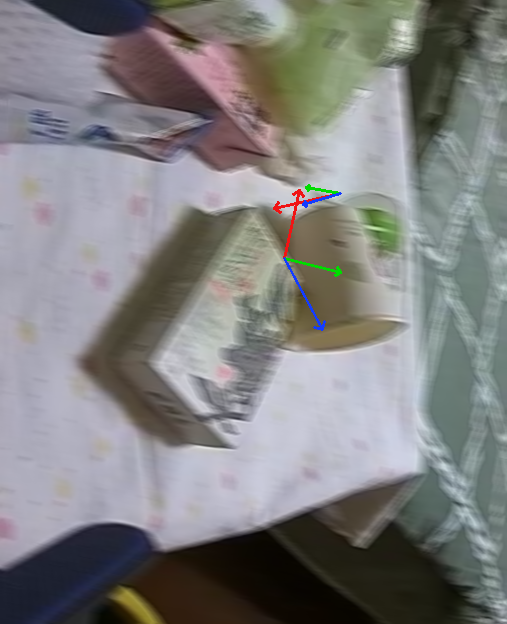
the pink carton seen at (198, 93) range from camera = 29.7cm
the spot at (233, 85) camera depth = 31.6cm
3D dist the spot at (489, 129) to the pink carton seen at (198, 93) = 141.2cm
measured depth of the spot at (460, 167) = 128.4cm
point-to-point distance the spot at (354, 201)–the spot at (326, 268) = 10.0cm
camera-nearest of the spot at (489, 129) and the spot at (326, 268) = The spot at (326, 268)
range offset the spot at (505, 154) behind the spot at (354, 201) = 120.1cm
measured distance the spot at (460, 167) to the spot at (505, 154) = 48.4cm
